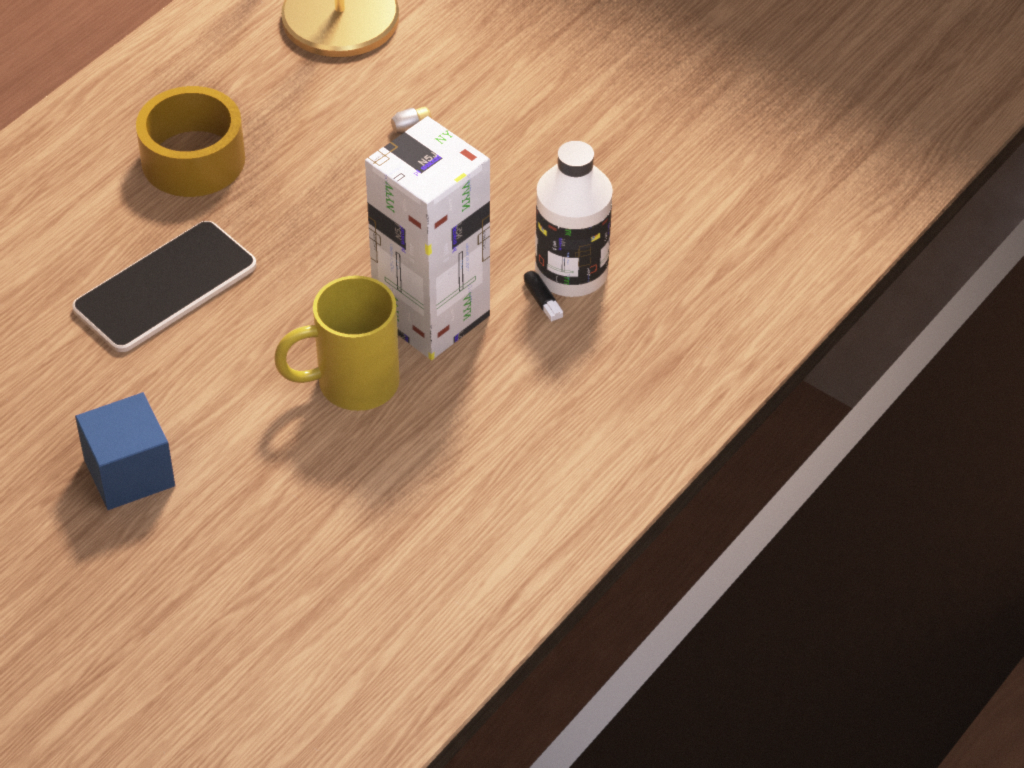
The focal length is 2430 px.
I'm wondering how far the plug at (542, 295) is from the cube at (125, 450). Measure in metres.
About 0.39m apart.
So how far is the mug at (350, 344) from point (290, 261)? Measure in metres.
Approximately 0.20m.
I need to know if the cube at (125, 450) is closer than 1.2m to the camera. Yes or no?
No.
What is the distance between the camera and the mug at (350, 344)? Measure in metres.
It's roughly 1.96m from the lens.
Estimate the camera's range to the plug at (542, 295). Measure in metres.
Looks like 2.09m.
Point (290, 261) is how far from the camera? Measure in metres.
2.13m.
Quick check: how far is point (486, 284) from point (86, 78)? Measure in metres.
Approximately 0.48m.
